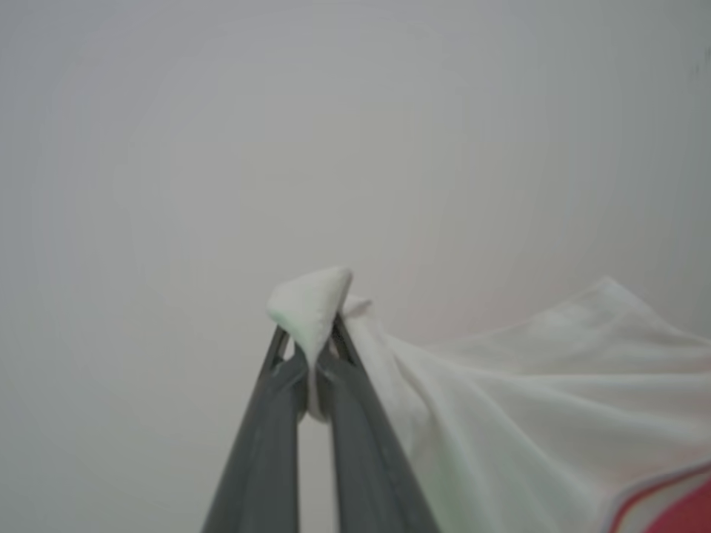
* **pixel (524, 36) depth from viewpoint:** 44.9 cm
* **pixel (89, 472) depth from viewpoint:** 35.2 cm
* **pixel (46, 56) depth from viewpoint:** 35.6 cm
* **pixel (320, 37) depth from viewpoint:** 43.1 cm
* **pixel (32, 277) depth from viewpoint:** 35.3 cm
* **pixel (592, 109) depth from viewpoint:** 46.5 cm
